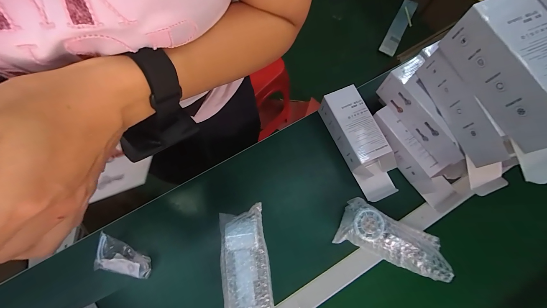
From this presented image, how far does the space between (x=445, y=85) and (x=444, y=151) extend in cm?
11.8

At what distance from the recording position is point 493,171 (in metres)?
0.387

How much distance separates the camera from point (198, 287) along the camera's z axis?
1.549ft

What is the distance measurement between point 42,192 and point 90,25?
0.321ft

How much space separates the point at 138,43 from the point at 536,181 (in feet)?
1.535

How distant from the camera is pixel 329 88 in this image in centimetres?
119.2

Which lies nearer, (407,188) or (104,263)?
(104,263)

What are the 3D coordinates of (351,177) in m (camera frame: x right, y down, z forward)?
(0.171, 0.051, 0.522)

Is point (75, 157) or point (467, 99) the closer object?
point (75, 157)

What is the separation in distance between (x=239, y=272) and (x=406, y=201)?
38.2 centimetres

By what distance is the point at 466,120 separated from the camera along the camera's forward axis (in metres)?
0.365

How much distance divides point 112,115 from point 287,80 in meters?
0.951

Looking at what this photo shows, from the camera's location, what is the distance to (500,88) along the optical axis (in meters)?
0.304

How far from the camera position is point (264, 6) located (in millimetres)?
240

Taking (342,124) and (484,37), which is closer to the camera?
(484,37)

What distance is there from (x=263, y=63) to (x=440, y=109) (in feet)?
1.073

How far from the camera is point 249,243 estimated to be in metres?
0.417

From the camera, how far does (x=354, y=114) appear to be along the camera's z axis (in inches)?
19.12

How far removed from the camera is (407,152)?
471mm

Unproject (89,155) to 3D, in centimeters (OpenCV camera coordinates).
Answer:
(-11.7, 0.1, 15.1)

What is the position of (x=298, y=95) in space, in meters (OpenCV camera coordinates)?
(0.144, -0.332, 1.352)

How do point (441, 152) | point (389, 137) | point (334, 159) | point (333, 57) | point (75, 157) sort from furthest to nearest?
1. point (333, 57)
2. point (334, 159)
3. point (389, 137)
4. point (441, 152)
5. point (75, 157)

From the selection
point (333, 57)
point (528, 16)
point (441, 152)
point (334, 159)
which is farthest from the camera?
point (333, 57)
